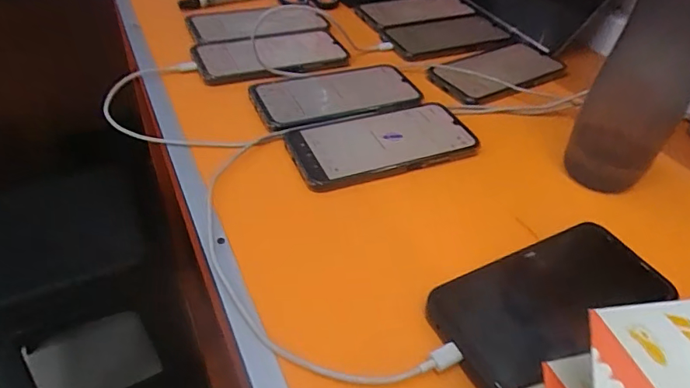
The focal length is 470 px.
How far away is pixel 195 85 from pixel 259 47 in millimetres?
81

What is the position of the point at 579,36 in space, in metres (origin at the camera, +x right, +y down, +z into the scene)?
(0.286, -0.193, 0.579)

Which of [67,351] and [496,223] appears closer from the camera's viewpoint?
[496,223]

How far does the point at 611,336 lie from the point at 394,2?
23.43 inches

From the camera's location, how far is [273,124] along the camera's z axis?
433 mm

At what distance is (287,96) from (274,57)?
0.235ft

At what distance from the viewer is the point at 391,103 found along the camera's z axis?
0.471 meters

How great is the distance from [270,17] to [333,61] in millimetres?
102

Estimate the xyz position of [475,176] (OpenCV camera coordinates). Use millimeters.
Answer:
(124, -17, 451)

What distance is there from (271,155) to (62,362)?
0.739 metres

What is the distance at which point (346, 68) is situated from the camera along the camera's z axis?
0.529 metres

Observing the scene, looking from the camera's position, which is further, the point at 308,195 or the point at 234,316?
the point at 308,195

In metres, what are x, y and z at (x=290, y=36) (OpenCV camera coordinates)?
(-0.064, -0.185, 0.556)

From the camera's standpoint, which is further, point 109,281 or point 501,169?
point 109,281

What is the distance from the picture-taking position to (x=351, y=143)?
415 mm

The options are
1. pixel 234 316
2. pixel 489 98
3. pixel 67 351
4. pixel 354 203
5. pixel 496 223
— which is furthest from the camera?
pixel 67 351

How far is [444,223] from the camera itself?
43.6 centimetres

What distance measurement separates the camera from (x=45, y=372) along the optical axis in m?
0.846

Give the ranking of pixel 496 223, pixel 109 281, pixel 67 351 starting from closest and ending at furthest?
pixel 496 223 < pixel 109 281 < pixel 67 351

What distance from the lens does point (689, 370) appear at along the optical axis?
6.76 inches

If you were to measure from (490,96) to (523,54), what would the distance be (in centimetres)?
12.1

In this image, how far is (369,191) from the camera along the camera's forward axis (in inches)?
15.94

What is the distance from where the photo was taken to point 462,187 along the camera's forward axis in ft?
1.454
